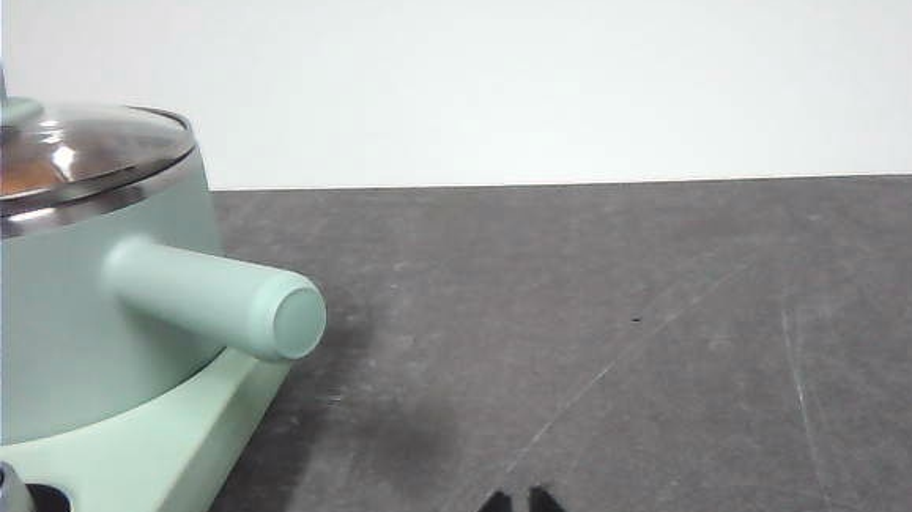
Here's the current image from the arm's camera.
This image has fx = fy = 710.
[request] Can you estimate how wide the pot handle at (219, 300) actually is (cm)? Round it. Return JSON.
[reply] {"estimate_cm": 3}
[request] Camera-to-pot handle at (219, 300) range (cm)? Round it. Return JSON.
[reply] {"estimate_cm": 24}
